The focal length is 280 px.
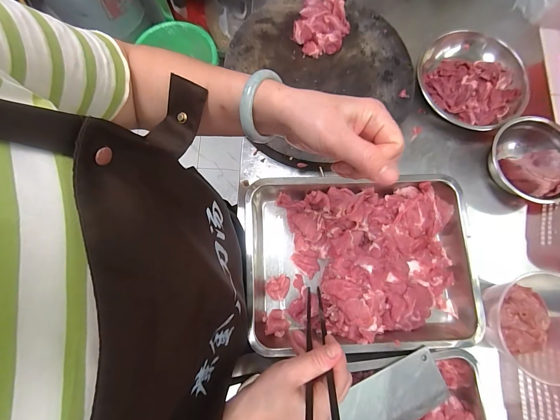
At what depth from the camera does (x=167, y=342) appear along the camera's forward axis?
0.18 meters

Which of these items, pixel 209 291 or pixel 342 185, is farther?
pixel 342 185

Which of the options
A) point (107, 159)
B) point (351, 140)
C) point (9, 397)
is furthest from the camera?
point (351, 140)

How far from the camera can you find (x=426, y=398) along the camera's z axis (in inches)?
15.21

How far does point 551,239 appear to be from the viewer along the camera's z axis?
21.22 inches

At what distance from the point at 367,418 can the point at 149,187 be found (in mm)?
399

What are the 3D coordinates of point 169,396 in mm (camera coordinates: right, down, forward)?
(-78, 132, 201)

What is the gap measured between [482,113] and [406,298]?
373 mm

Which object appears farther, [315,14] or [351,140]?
[315,14]

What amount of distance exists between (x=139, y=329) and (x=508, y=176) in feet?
1.87

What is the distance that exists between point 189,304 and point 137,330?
5.5 cm

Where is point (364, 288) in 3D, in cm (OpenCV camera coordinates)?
(12.3, 11.5, 41.3)

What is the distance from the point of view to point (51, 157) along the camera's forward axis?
160 millimetres

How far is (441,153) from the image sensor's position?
518 millimetres

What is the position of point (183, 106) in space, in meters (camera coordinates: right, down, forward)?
(-0.095, -0.102, 0.279)

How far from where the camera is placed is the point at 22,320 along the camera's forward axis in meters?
0.14

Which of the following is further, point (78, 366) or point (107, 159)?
point (107, 159)

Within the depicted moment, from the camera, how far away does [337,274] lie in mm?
422

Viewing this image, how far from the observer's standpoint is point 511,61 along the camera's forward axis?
20.20 inches

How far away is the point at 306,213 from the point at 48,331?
1.201 feet

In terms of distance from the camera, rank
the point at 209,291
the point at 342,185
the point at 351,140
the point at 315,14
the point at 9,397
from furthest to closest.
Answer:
the point at 315,14
the point at 342,185
the point at 209,291
the point at 351,140
the point at 9,397

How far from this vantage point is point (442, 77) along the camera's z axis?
1.707ft

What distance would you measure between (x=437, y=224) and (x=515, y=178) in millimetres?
155
